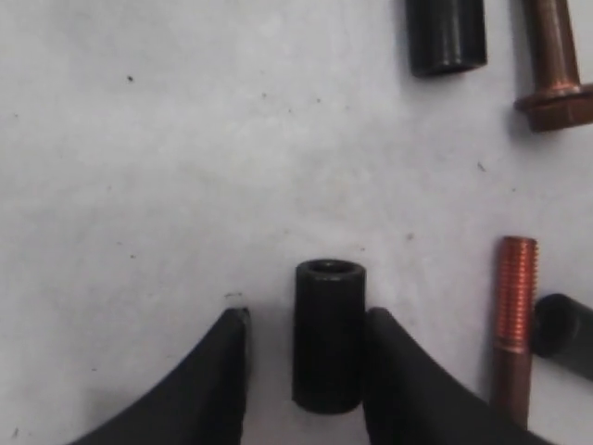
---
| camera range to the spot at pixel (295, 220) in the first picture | 125 millimetres |
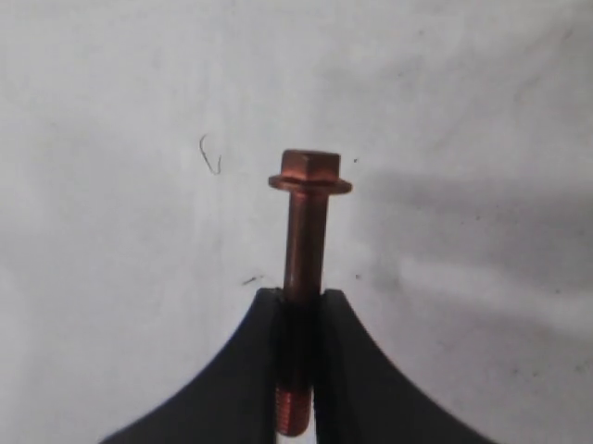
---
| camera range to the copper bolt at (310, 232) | 102 millimetres |
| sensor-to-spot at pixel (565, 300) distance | 139 millimetres |
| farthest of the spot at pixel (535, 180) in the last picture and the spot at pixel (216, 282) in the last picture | the spot at pixel (216, 282) in the last picture |
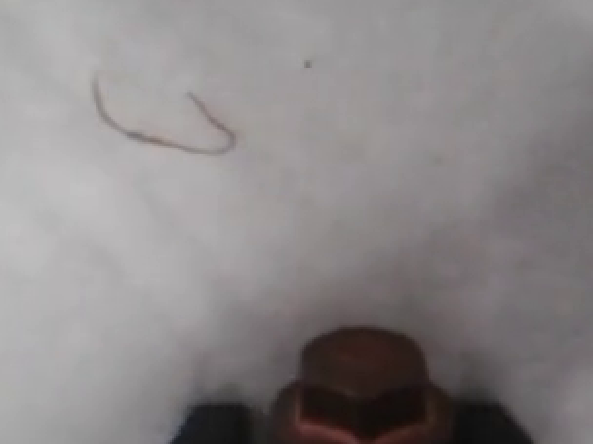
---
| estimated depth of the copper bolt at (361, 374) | 105 millimetres |
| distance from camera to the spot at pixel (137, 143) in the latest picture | 109 millimetres |
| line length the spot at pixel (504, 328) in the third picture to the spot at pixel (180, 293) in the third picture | 39 millimetres |
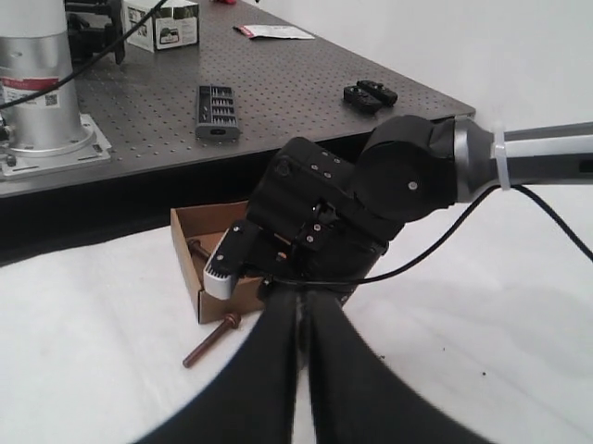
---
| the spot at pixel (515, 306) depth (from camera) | 549 millimetres |
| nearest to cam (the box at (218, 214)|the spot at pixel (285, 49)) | the box at (218, 214) |
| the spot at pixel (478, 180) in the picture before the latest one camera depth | 110 millimetres |
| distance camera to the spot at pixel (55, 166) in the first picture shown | 115 millimetres |
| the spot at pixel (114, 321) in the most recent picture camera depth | 464 millimetres |
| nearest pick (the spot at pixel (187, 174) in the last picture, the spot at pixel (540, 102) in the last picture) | the spot at pixel (187, 174) in the last picture |
